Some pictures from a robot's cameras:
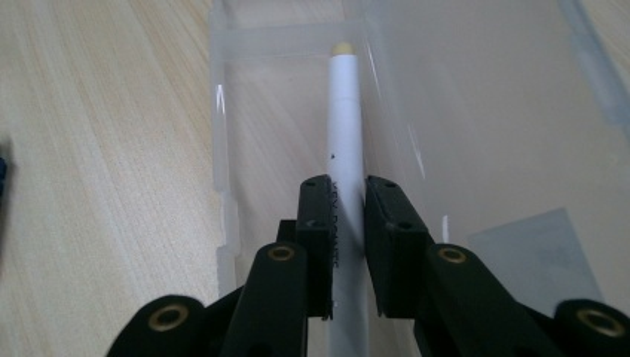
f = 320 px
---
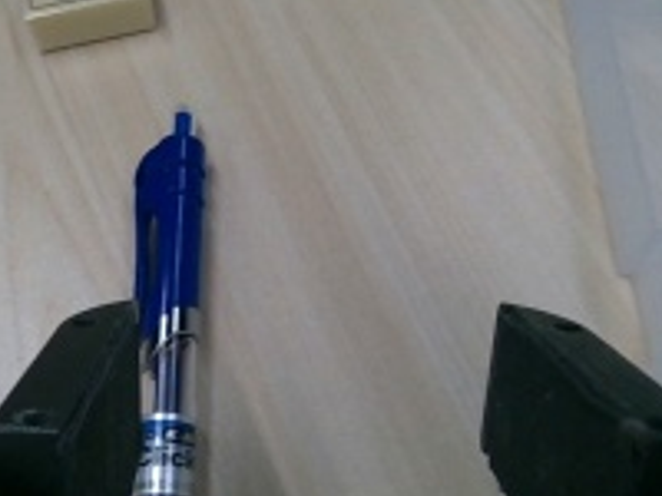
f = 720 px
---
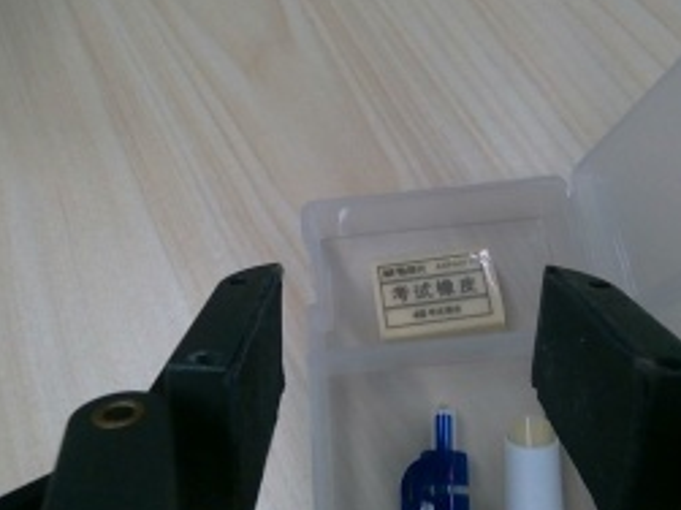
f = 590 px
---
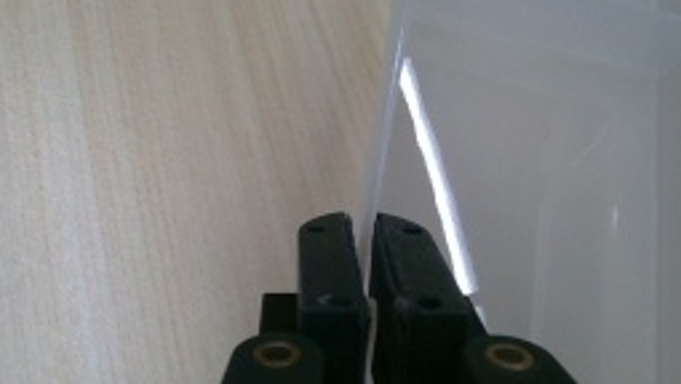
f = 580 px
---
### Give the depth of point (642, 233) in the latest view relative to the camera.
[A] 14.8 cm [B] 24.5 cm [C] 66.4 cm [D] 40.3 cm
[A]

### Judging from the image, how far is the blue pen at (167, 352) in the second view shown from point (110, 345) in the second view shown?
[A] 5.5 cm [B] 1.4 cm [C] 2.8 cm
[A]

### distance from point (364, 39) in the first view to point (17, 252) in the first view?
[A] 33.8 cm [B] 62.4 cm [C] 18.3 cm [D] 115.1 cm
[C]

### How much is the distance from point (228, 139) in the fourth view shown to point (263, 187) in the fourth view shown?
1.4 cm

